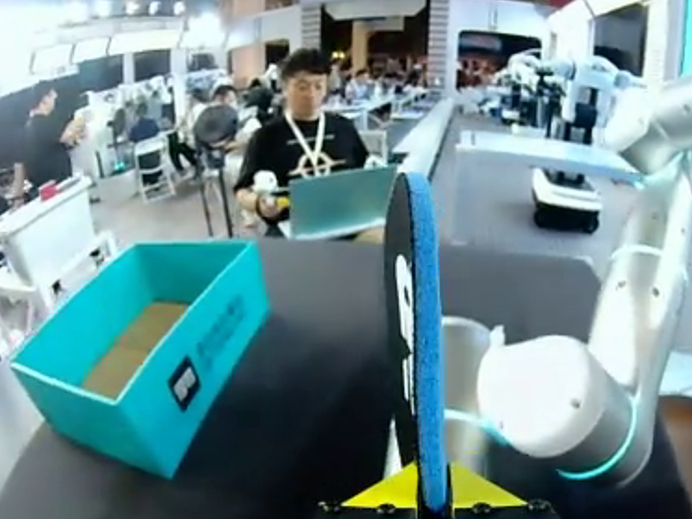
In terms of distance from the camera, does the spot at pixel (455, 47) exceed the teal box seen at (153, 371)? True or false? true
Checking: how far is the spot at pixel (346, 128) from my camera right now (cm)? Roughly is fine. About 160 cm from the camera.
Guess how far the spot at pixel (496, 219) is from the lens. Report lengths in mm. Roughly 2948 mm.
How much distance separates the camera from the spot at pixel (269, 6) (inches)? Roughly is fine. About 222 in.
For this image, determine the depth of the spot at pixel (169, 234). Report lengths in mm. Its depth is about 3174 mm.
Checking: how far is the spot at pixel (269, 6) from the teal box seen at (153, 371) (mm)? I'd say 6991 mm.
